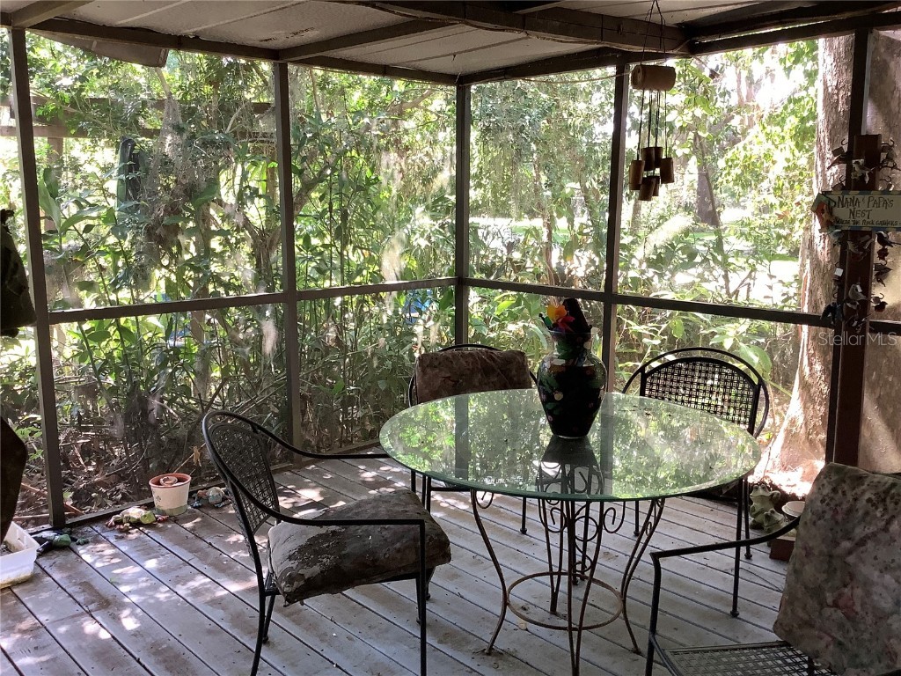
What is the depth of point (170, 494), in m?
3.647
